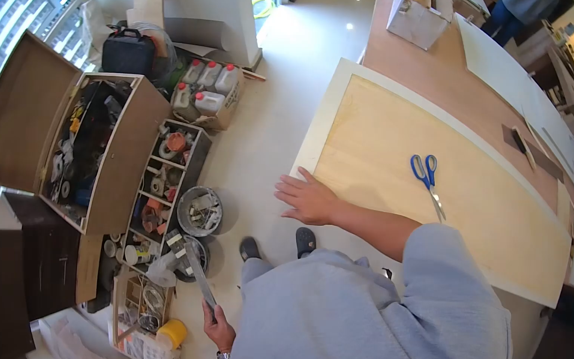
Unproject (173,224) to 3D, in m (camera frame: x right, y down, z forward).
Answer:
(-0.612, 0.232, 1.123)

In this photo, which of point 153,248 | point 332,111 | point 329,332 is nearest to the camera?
point 329,332

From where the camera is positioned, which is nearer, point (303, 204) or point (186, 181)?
point (303, 204)

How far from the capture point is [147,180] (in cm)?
117.4

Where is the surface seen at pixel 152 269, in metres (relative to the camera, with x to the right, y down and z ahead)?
(-0.671, 0.425, 0.935)

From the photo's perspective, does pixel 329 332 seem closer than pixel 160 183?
Yes

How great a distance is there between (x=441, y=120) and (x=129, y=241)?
1597 mm

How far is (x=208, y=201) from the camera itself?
1.243 metres

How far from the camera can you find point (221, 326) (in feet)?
1.495

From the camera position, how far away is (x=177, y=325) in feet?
3.727

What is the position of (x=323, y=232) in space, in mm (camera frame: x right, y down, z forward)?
(203, 298, 1265)

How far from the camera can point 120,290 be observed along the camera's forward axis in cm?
120.5

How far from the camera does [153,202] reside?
1.145 metres

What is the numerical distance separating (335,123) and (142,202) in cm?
114.5

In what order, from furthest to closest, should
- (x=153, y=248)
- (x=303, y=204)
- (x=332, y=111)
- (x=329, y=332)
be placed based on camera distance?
(x=153, y=248)
(x=332, y=111)
(x=303, y=204)
(x=329, y=332)

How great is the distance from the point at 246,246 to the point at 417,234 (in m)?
1.084

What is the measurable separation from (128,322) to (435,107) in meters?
2.004

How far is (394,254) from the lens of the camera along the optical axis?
0.395m

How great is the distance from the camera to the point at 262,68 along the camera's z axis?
1.513 m

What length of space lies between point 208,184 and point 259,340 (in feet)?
4.041

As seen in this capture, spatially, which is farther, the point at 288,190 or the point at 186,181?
the point at 186,181

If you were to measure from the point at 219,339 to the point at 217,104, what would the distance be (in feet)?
3.722

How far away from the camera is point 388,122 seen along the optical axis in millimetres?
585
